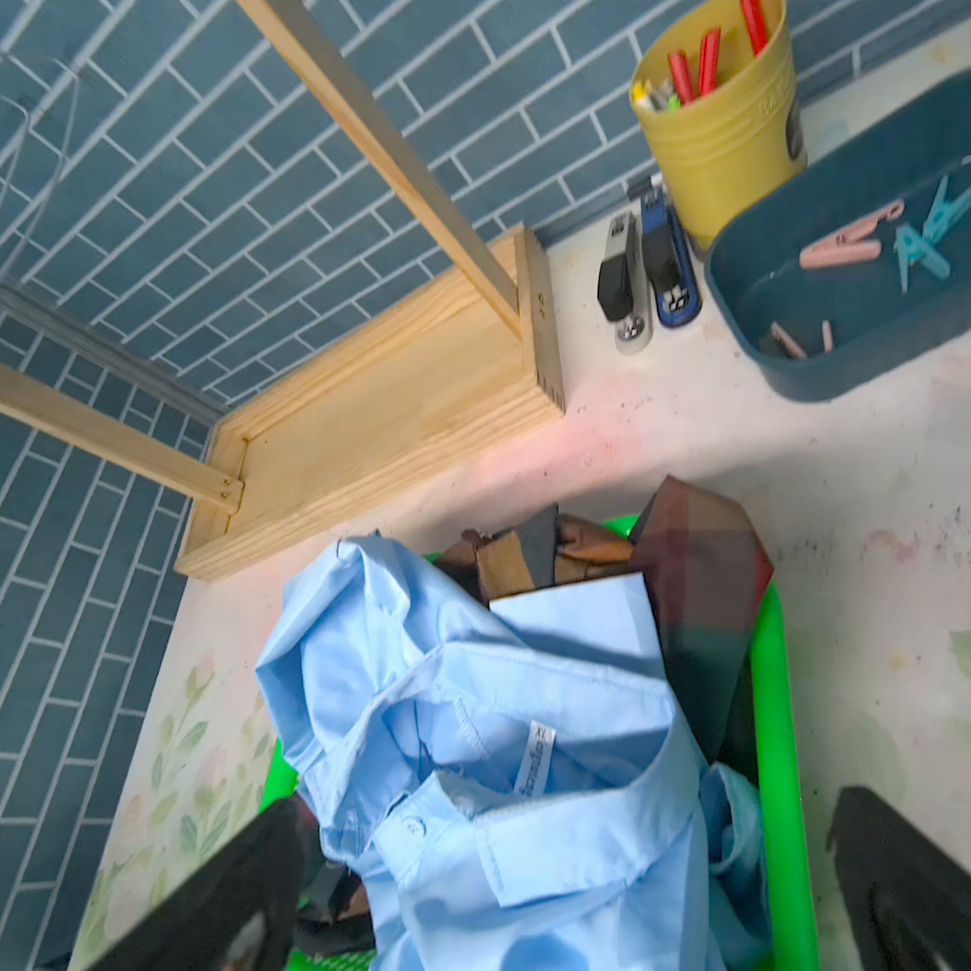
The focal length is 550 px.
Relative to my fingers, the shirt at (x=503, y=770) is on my left.
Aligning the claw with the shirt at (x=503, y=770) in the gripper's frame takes 0.031 m left and 0.171 m down.
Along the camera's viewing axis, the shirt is 0.303 m out.
